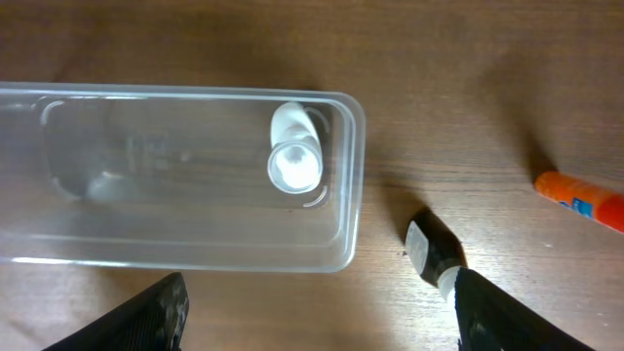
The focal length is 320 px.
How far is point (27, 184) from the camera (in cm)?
33.1
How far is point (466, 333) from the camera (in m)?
0.089
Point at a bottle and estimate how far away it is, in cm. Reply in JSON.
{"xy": [295, 159], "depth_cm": 19.0}
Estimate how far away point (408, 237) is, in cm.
32.5
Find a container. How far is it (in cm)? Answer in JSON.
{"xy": [116, 234], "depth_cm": 34.5}
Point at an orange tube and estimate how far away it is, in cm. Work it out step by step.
Pixel: (583, 199)
Endpoints: (576, 211), (589, 183)
Span in pixels = sqrt((589 - 576)^2 + (211 - 183)^2) = 31 px
True span ≈ 2.6 cm
Distance from the camera = focal length * true span / span in pixels = 320 * 2.6 / 31 = 26.8 cm
